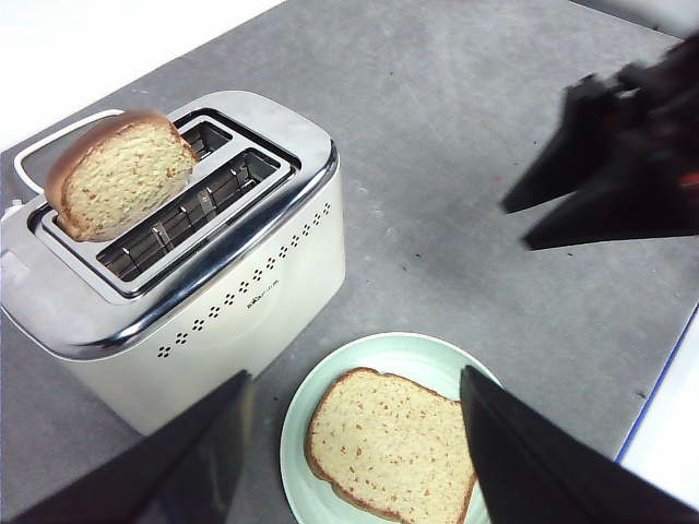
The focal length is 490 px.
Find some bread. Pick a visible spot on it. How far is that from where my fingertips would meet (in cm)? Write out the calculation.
Where the fingertips would meet: pixel (361, 381), depth ≈ 12.3 cm
Bread: pixel (132, 161), depth ≈ 35.0 cm
Ahead = object depth − fingertip depth = 35.0 − 12.3 = 22.7 cm
Right of the fingertips ≈ -15.9 cm
Down from the fingertips ≈ -10.1 cm
Straight-line distance = √(ahead² + right² + down²) = √(22.7² + (-15.9)² + (-10.1)²) = 29.5 cm
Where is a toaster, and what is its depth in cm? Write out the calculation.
Position in the image: (156, 311)
Edge pixels: (42, 349), (338, 167)
Apparent size = √((338 − 42)² + (349 − 167)²) = 347 px
Physical size ≈ 22.9 cm
Distance = focal length × physical size ÷ apparent size = 490 × 22.9 ÷ 347 = 32.3 cm
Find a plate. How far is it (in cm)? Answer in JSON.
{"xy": [423, 359], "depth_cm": 47.4}
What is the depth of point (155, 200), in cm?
36.5
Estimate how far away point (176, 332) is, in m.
0.32
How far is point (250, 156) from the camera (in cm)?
39.5
